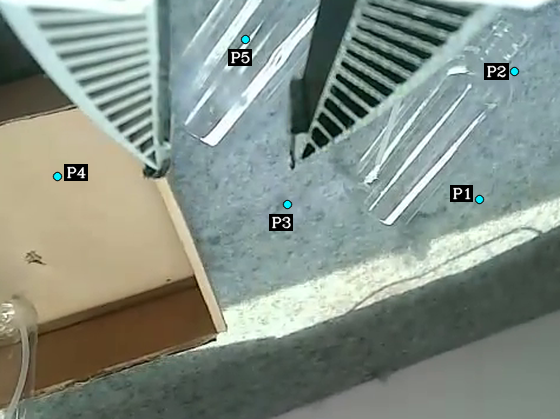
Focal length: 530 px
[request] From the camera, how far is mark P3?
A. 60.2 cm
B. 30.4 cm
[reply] B. 30.4 cm
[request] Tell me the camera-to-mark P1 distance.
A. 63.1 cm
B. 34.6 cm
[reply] B. 34.6 cm
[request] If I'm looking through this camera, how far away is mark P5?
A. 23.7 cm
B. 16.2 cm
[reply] A. 23.7 cm
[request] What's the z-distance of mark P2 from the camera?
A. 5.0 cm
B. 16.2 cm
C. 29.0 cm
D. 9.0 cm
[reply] C. 29.0 cm
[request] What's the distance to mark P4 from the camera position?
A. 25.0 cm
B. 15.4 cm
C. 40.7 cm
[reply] A. 25.0 cm
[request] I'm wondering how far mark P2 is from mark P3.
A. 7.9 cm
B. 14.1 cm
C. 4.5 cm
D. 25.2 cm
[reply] B. 14.1 cm
